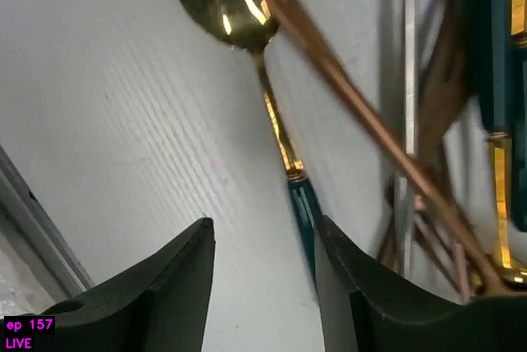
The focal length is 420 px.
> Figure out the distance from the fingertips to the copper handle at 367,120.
Roughly 5.6cm.
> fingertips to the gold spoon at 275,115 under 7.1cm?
Yes.
